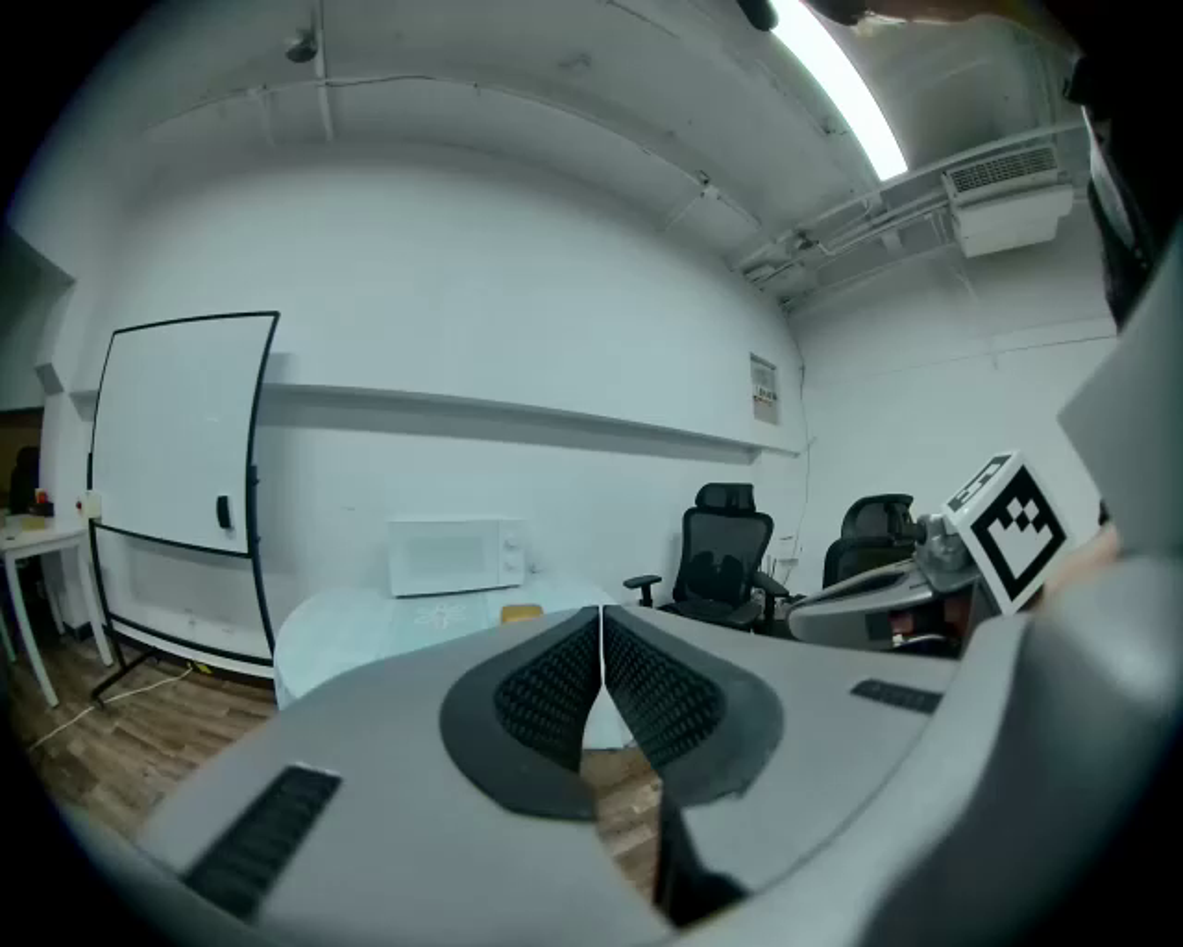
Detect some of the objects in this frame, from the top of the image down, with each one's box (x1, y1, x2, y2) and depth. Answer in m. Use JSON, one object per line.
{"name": "black office chair", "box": [623, 485, 791, 631], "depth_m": 1.376}
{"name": "white microwave", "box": [388, 516, 525, 597], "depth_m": 0.792}
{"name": "yellow object", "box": [501, 605, 543, 623], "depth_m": 0.721}

